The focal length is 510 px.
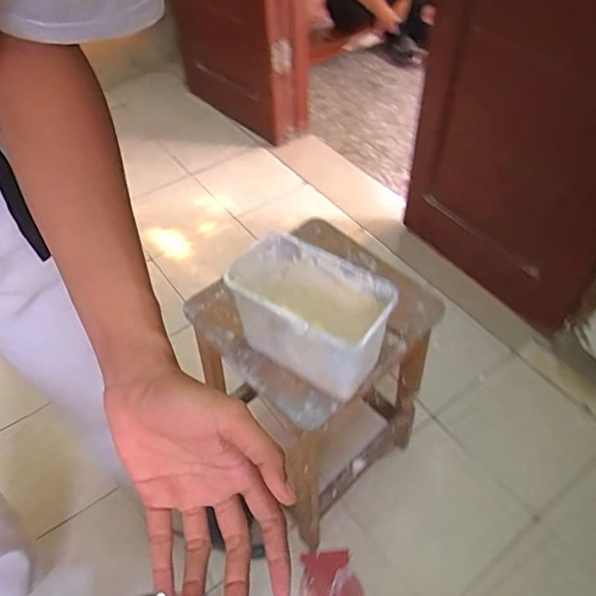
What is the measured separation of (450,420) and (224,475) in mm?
994

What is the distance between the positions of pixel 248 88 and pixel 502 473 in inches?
61.36

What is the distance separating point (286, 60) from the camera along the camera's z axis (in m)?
1.700

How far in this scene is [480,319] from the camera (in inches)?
57.14

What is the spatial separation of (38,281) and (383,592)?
893mm

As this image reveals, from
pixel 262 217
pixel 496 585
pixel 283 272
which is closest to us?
pixel 283 272

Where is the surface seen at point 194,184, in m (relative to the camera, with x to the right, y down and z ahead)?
(-0.367, -0.402, 1.820)

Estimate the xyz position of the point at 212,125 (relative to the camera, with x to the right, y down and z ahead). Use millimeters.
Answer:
(-359, -730, 2173)

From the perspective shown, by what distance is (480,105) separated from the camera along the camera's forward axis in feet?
3.885

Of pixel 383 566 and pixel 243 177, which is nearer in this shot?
pixel 383 566

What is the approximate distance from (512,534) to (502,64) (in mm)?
975

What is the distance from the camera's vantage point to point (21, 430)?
1.193 m

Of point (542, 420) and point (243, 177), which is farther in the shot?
point (243, 177)

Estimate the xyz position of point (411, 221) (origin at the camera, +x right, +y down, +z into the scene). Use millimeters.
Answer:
(366, -246, 1626)

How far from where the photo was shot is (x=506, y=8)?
876mm

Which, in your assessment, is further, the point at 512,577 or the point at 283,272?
the point at 512,577

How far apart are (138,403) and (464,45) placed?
102.8 cm

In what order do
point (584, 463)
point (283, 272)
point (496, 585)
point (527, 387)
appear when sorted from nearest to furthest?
point (283, 272), point (496, 585), point (584, 463), point (527, 387)

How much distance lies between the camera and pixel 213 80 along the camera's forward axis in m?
2.096

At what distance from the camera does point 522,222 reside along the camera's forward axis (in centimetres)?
130.9

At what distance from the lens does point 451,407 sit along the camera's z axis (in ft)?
4.087

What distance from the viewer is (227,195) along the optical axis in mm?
1783

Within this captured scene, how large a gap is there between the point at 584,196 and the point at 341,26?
1854mm
